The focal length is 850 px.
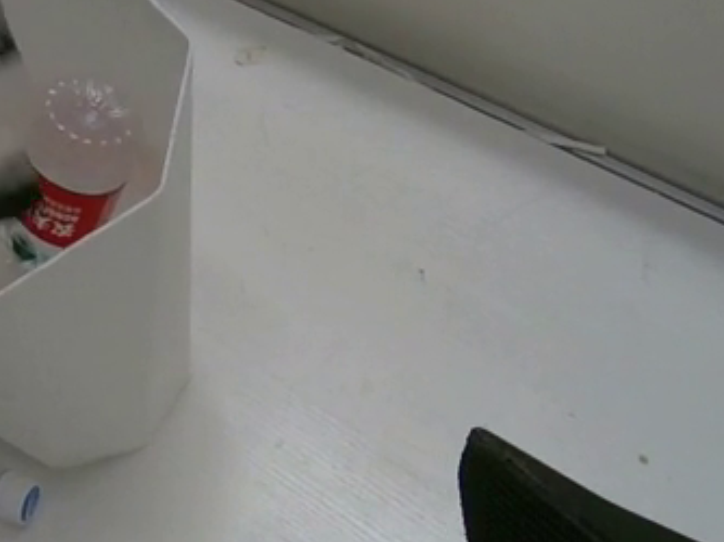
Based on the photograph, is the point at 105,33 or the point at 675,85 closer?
the point at 105,33

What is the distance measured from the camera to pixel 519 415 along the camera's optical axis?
2.031 feet

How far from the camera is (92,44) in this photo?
0.449 meters

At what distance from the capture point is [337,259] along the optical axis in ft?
2.216

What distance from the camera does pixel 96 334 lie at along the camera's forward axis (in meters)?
0.402

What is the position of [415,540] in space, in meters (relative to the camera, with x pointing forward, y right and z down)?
(0.563, 0.035, 0.180)

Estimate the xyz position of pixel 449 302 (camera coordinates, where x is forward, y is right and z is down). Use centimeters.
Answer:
(66.3, 6.5, 2.5)

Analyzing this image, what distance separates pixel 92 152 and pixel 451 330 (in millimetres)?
305

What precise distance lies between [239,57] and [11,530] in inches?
18.00

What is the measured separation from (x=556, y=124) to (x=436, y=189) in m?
0.125

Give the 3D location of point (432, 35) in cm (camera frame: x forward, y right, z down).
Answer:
(75.9, 5.7, -19.9)

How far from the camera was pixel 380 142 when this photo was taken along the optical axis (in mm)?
740

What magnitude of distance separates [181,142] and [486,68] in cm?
43.4

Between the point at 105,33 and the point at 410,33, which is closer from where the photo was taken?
the point at 105,33

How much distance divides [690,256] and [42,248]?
0.490 m

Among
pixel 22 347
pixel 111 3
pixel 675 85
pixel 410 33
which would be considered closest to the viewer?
pixel 22 347

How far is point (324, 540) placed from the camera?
1.828 ft

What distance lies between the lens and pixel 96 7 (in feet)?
1.426

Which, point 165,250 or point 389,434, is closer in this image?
point 165,250

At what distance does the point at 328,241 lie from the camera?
2.242 feet

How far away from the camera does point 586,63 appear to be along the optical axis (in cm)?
70.3

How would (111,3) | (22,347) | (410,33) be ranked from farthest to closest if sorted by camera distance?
(410,33), (111,3), (22,347)

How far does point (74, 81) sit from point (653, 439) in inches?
17.82
